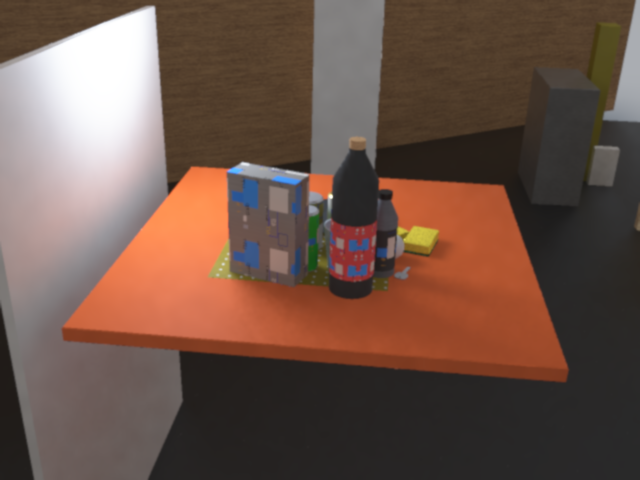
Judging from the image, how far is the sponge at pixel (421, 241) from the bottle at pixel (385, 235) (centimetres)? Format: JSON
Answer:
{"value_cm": 17}
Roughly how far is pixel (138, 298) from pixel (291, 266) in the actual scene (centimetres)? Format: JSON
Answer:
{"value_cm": 30}
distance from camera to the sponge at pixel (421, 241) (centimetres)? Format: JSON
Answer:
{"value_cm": 159}
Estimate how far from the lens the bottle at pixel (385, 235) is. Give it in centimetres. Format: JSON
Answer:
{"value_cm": 144}
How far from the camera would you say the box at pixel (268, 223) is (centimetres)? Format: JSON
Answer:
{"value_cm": 140}
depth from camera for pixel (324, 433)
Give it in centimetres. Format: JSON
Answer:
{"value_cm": 232}
